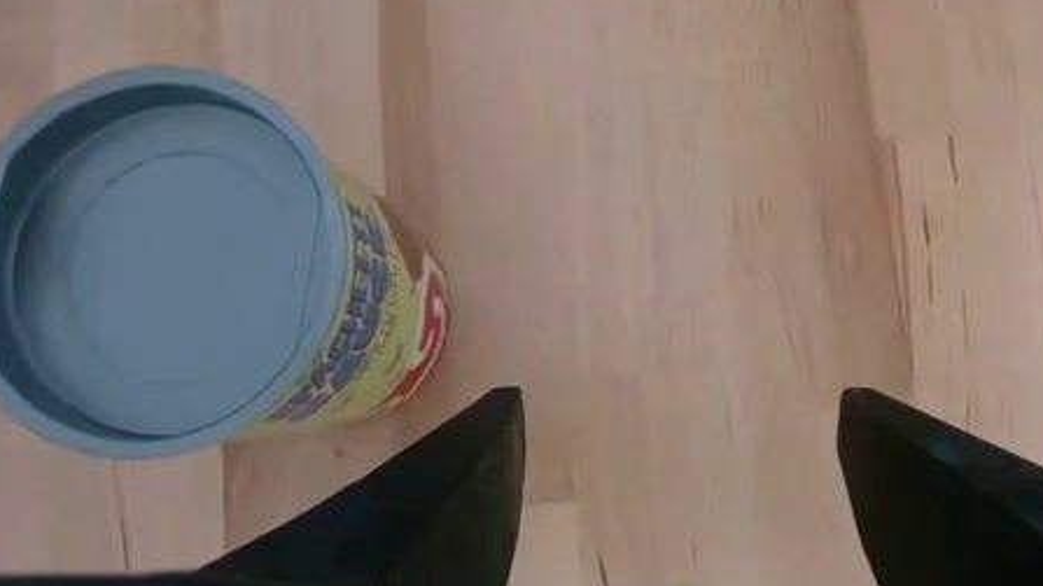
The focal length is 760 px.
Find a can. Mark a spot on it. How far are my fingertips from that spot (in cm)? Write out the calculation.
Where the fingertips would meet: at (697, 414), depth ~ 10.9 cm
Can: at (199, 290), depth ~ 12.6 cm
Ahead = object depth - fingertip depth = 12.6 - 10.9 = 1.7 cm
Right of the fingertips ~ -8.2 cm
Down from the fingertips ~ -1.8 cm
Distance = sqrt(ahead**2 + right**2 + down**2) = sqrt(1.7**2 + (-8.2)**2 + (-1.8)**2) = 8.6 cm
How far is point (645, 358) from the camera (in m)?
0.20
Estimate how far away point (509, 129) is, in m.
0.21
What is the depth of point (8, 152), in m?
0.12
